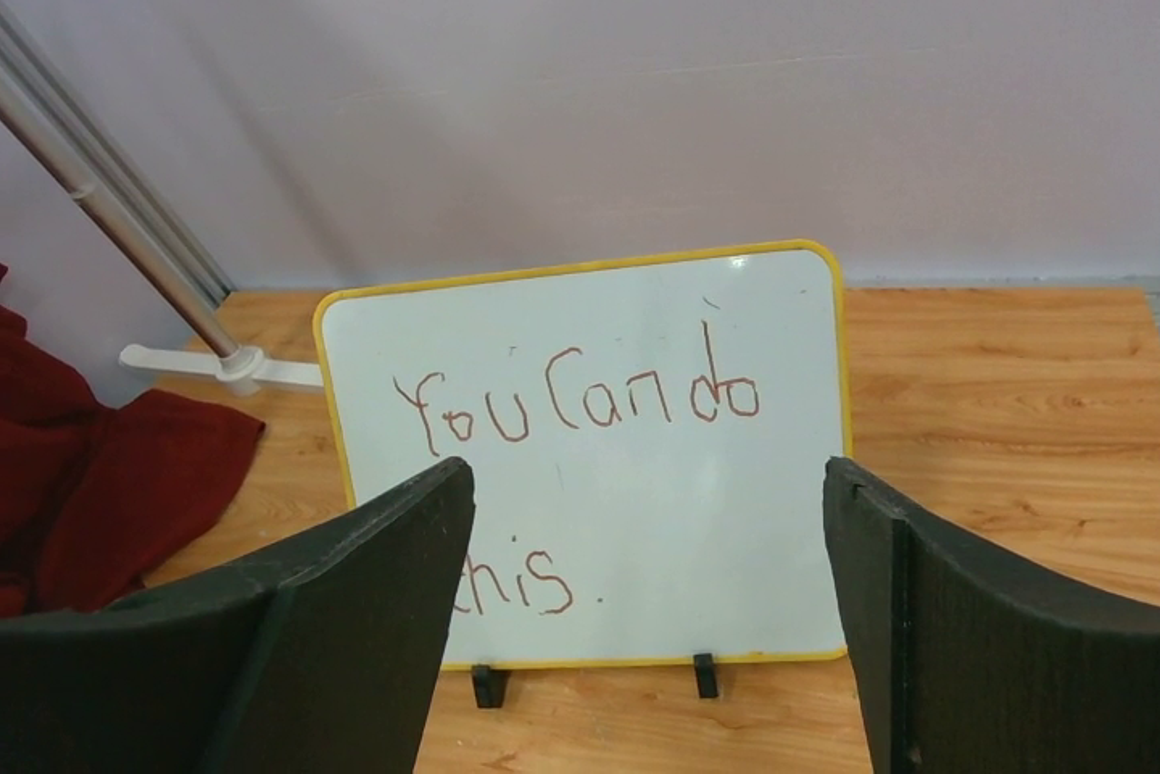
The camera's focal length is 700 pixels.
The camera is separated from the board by 44 cm.
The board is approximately 34 cm in width.
